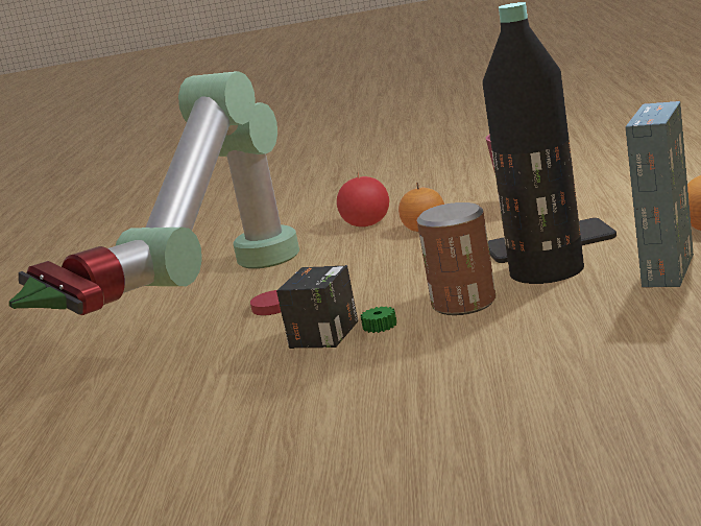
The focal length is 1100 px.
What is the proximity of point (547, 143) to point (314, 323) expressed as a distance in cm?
32.2

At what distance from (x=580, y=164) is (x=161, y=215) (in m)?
0.73

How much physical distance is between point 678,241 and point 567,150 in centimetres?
16.0

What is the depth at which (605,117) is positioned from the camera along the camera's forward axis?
6.445 ft

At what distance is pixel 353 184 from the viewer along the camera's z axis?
1.56 m

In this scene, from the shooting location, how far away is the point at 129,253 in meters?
1.21

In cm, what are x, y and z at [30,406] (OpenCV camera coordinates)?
(-34.3, 15.4, 118.8)

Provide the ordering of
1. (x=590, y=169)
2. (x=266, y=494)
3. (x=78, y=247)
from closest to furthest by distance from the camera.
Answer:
(x=266, y=494)
(x=590, y=169)
(x=78, y=247)

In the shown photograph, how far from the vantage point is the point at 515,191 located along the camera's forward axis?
122.5 centimetres

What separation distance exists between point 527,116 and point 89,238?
0.89 m

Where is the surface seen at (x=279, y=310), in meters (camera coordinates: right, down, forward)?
(-0.086, 0.057, 1.318)

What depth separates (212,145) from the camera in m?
1.35

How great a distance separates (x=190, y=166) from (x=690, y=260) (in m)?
0.59

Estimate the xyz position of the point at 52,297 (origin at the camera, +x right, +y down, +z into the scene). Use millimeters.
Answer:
(-305, 36, 1131)

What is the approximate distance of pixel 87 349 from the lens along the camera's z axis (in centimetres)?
132.3

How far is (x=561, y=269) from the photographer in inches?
49.08

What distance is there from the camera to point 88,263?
45.84 inches

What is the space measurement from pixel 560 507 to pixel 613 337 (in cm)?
30.4

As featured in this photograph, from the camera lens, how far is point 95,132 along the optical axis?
110.52 inches

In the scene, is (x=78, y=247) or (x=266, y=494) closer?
(x=266, y=494)

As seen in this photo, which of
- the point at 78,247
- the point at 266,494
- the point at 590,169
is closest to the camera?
the point at 266,494
